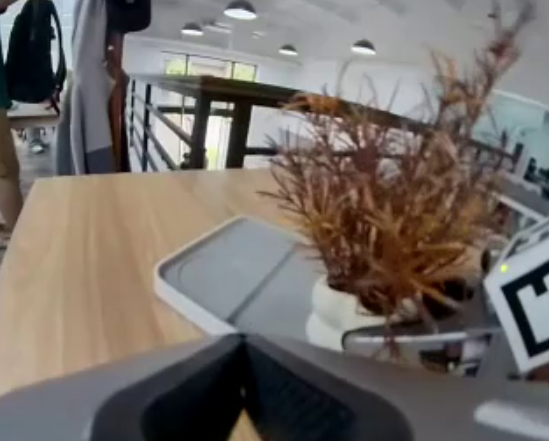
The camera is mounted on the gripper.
Say how far point x=104, y=185 is from the tray seen at x=230, y=280.
Around 0.404 m.

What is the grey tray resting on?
The wooden table

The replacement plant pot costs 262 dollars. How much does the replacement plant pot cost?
The replacement plant pot costs 262 dollars.

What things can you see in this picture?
I can see a wooden table, a grey tray, a spiky brown plant in a white pot, a dark railing, hanging lamps, hanging clothes and a black backpack.

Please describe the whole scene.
The view looks across a light wooden tabletop with a grey tray and a bushy, reddish-brown plant in a white pot. Behind it are a dark railing, windows and round ceiling lamps in a bright indoor space. Clothes and a black backpack are on the left, and part of a black and white marker shows on the right.

